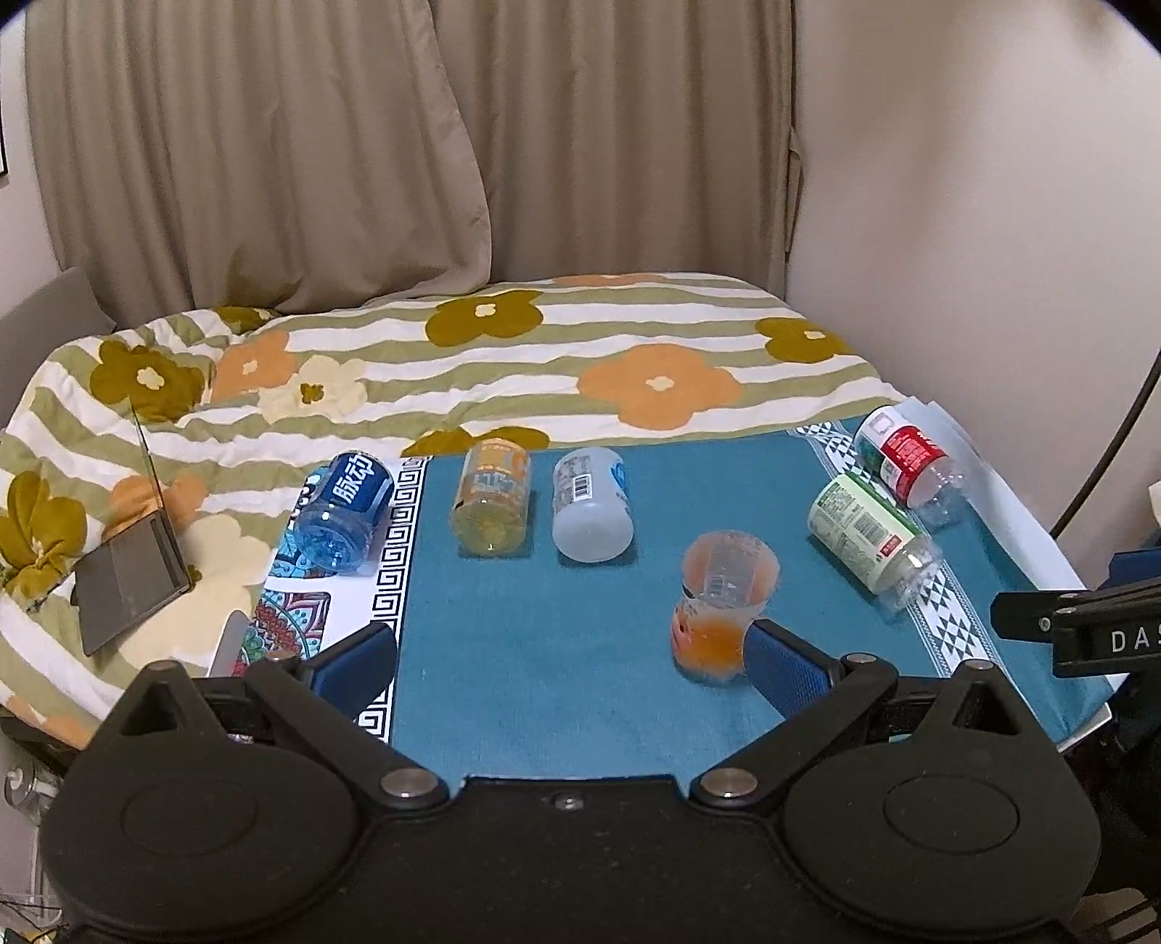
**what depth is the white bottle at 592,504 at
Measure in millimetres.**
381 mm

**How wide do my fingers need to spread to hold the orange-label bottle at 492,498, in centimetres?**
5.7 cm

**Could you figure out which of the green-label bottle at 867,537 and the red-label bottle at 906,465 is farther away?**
the red-label bottle

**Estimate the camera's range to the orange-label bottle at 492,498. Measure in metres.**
0.391 m

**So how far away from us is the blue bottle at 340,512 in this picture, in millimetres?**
382 mm

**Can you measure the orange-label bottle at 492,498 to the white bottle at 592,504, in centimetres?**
7.3 cm

